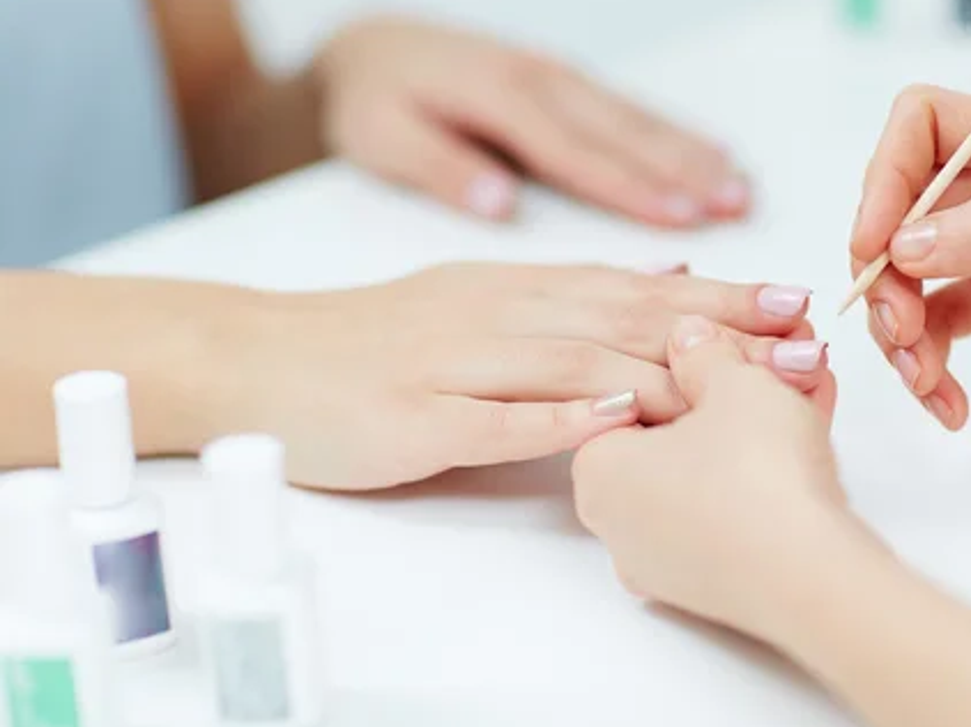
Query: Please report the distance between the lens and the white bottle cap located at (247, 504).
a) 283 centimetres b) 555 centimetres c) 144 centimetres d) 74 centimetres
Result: d) 74 centimetres
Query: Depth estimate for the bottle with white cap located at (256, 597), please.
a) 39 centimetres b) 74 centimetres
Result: b) 74 centimetres
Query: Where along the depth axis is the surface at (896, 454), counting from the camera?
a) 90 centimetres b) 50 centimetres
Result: a) 90 centimetres
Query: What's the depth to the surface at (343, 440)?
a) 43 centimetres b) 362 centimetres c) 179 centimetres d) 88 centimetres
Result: d) 88 centimetres
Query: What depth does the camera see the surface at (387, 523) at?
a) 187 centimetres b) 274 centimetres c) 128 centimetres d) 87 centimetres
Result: d) 87 centimetres
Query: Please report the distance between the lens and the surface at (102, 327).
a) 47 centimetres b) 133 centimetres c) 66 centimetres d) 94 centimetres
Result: d) 94 centimetres
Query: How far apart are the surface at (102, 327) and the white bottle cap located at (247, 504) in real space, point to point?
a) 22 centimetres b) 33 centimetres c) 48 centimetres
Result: a) 22 centimetres
